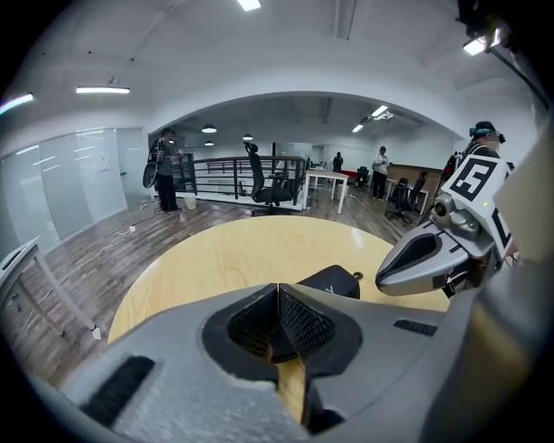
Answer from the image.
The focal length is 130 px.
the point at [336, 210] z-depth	2.8 m
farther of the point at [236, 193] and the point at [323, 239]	the point at [236, 193]
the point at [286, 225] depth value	0.4 m
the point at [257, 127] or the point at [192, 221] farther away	the point at [257, 127]
